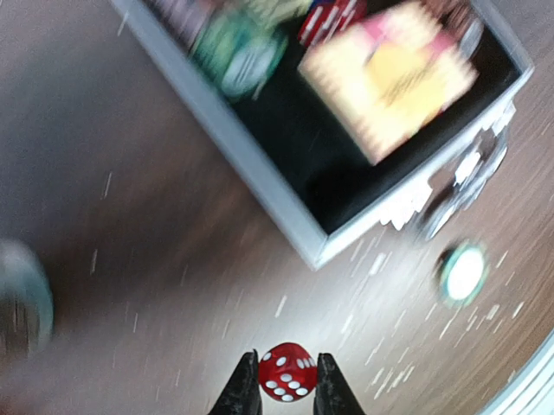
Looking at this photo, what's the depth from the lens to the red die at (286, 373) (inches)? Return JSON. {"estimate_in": 3.3}
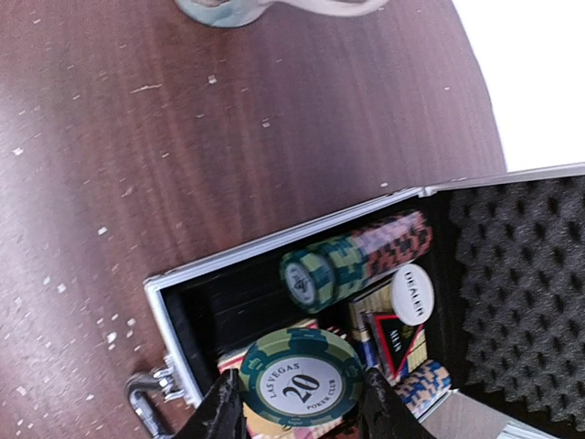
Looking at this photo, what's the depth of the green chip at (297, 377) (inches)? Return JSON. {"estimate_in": 3.4}
